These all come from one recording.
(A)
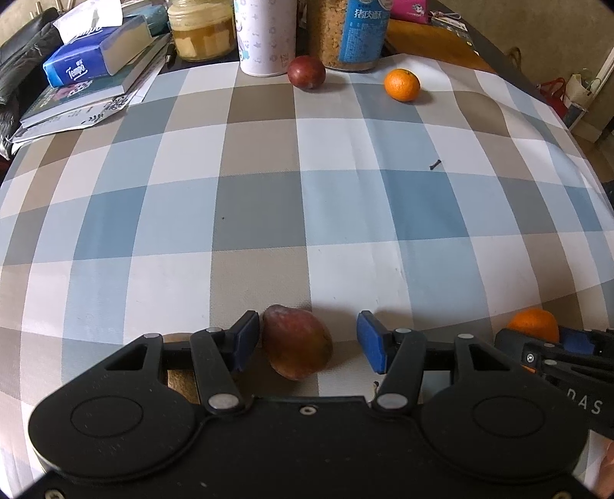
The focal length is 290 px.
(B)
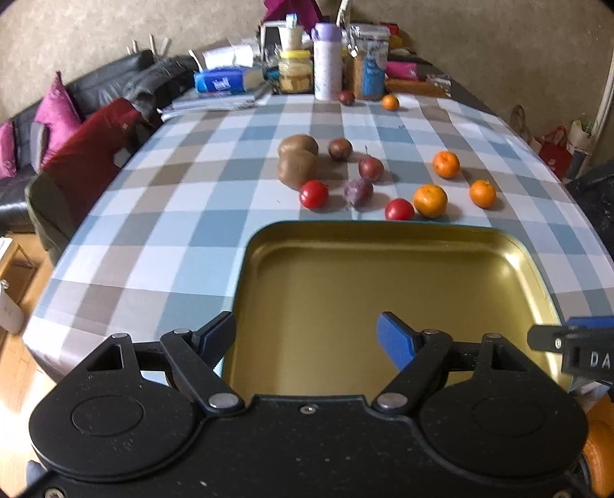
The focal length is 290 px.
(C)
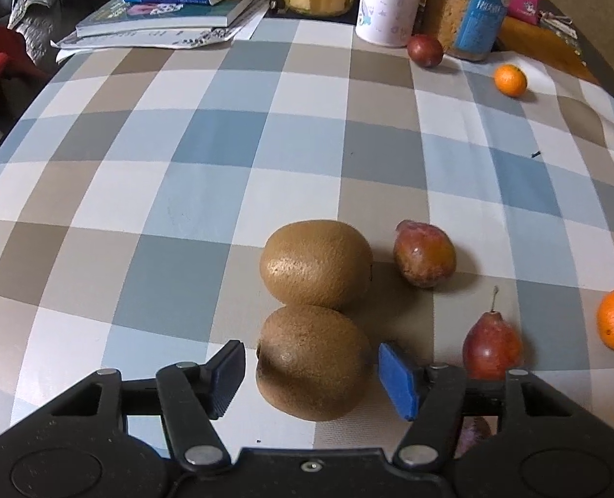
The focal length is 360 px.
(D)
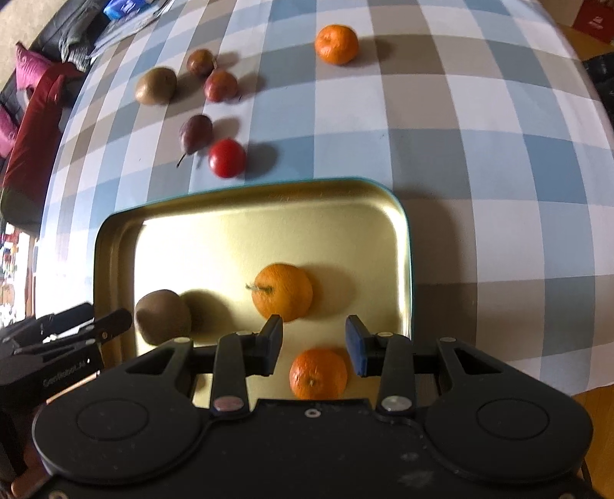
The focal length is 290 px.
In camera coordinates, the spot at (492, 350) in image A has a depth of 0.08 m.
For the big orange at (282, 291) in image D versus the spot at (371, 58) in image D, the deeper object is the spot at (371, 58) in image D.
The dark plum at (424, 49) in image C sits 0.32 m from the camera.
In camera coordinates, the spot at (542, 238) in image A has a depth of 0.21 m.
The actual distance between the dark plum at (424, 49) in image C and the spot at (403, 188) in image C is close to 0.18 m.
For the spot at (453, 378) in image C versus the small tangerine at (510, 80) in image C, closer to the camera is the spot at (453, 378) in image C.
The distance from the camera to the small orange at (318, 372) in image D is 0.18 m.
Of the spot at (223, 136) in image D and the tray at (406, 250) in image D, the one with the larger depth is the spot at (223, 136) in image D.
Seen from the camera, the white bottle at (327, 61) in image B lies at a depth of 0.54 m.
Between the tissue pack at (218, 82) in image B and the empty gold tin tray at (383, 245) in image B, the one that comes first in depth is the empty gold tin tray.
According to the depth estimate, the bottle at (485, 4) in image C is 0.29 m from the camera.
